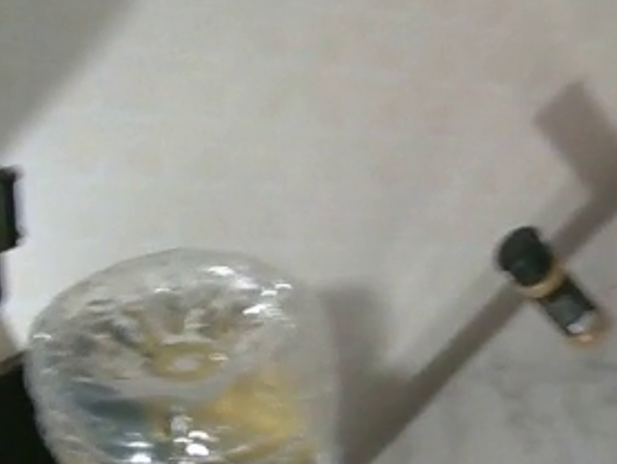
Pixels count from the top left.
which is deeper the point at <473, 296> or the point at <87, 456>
The point at <473, 296>
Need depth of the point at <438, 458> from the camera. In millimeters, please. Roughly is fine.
About 690 millimetres
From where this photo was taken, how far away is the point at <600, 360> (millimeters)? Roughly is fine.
About 632 millimetres
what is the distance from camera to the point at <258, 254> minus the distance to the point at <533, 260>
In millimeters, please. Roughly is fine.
About 130 millimetres
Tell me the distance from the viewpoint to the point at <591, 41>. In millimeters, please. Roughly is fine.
About 785 millimetres
